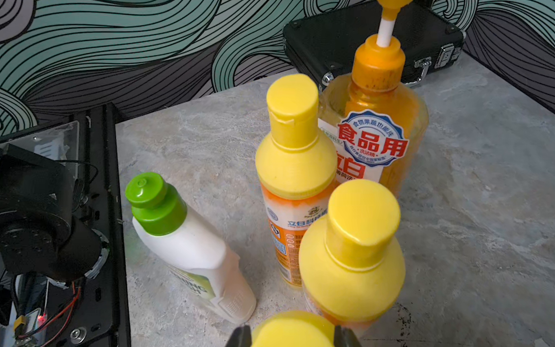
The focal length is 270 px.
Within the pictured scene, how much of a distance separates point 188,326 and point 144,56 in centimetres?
44.7

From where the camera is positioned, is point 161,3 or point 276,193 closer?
point 276,193

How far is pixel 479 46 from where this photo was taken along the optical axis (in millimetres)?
577

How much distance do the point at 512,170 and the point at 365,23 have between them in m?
0.36

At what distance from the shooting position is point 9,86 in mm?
484

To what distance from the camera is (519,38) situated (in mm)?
506

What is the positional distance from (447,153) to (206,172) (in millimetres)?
379

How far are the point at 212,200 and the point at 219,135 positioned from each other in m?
0.13

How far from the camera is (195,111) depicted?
20.75 inches

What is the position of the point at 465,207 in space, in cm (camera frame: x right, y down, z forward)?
(25.9, 4.5, 36.4)

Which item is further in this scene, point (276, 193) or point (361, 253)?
point (276, 193)

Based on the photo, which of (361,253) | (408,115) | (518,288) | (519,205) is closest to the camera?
(361,253)

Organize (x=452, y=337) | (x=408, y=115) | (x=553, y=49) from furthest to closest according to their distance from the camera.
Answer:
(x=553, y=49) > (x=452, y=337) > (x=408, y=115)

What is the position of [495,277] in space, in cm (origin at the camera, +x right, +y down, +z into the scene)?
(25.7, 11.5, 30.5)

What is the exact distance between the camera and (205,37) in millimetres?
543

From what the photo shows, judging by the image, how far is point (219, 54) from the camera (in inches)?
22.50

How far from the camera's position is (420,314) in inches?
11.40

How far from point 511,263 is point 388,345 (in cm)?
18.3

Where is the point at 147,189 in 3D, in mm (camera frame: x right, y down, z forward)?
(-78, 10, 169)

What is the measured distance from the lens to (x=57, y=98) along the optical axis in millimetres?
521

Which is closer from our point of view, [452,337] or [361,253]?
[361,253]

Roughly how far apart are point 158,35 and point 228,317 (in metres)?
0.47

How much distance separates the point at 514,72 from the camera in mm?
525
